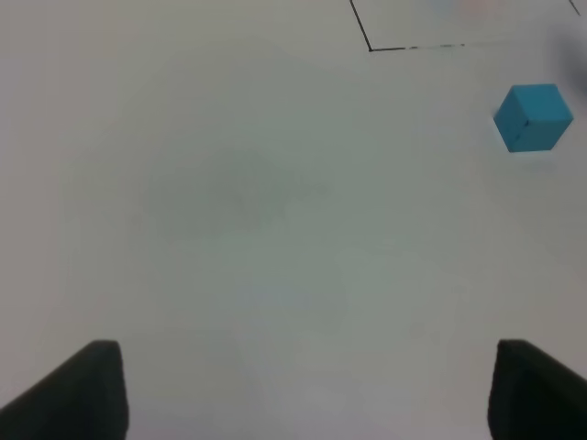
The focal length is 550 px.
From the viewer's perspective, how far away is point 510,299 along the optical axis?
356 millimetres

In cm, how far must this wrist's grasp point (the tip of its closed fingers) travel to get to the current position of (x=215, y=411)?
19.8

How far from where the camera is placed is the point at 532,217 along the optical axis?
1.296 feet

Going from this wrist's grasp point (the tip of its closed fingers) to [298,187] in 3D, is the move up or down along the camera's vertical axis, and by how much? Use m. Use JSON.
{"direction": "up", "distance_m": 0.056}

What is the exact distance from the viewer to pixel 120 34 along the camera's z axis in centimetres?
47.5

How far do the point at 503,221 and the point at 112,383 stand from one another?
33.5 centimetres

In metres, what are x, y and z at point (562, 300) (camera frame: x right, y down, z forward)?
(0.168, 0.049, 0.358)

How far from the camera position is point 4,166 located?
386mm

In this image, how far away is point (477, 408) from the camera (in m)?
0.31

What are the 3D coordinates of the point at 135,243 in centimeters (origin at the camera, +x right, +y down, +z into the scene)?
(-10.5, 1.3, 35.9)

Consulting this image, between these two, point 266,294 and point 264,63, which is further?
point 264,63

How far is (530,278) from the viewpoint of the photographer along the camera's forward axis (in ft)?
1.20

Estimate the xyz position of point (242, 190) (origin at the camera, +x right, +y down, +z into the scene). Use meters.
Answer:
(-0.039, -0.023, 0.390)

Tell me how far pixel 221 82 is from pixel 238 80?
0.047 feet

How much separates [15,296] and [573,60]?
1.582 feet

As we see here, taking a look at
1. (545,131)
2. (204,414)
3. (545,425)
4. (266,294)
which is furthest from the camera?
(545,131)

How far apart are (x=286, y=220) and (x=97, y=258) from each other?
0.404ft

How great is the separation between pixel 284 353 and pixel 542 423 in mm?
232

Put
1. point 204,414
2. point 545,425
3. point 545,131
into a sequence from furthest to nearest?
point 545,131 → point 204,414 → point 545,425

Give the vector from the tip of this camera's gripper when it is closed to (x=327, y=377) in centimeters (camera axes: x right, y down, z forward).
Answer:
(1.3, 5.7, 19.3)

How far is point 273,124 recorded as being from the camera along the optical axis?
1.409 ft

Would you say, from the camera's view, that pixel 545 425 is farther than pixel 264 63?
No

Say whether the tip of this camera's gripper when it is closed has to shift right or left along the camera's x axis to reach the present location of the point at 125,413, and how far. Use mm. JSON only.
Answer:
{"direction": "left", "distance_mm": 40}

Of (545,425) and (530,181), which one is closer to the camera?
(545,425)

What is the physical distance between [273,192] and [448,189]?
12.7 cm

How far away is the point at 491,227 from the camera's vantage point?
387mm

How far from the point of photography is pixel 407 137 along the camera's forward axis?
0.43m
